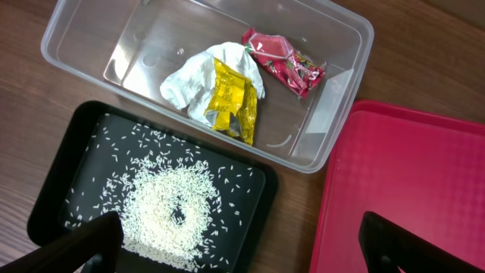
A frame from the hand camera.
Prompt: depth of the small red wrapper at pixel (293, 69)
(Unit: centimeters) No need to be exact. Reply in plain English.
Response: The small red wrapper at pixel (293, 69) is at a depth of 33 cm.

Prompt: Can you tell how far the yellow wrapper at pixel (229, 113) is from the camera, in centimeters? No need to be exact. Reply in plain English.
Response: The distance between the lens and the yellow wrapper at pixel (229, 113) is 31 cm.

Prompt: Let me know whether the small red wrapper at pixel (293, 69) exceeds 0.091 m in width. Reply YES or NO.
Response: NO.

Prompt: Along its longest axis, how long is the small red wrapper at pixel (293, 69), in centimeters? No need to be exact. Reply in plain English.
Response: Measured along its longest side, the small red wrapper at pixel (293, 69) is about 12 cm.

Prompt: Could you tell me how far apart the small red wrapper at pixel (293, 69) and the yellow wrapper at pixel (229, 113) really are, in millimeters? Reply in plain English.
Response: The direct distance between the small red wrapper at pixel (293, 69) and the yellow wrapper at pixel (229, 113) works out to 107 mm.

